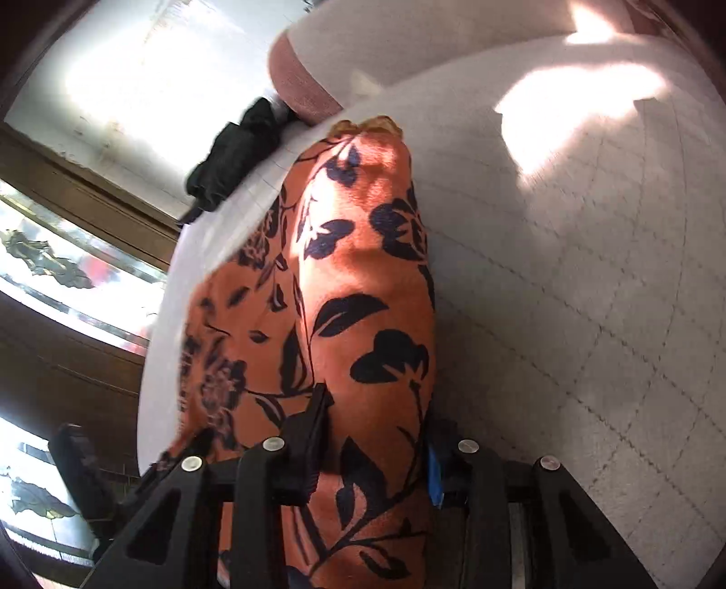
depth reading for pixel 431,172 - 18.2 cm
range to pixel 570,434 - 8.3 cm
pixel 531,416 depth from viewpoint - 9.6 cm
pixel 378,554 depth from viewpoint - 6.9 cm
measured depth of pixel 585,443 - 7.7 cm
farther-by pixel 249,209 vs pixel 360,488 - 30.4 cm
distance pixel 531,416 to pixel 360,488 - 7.4 cm
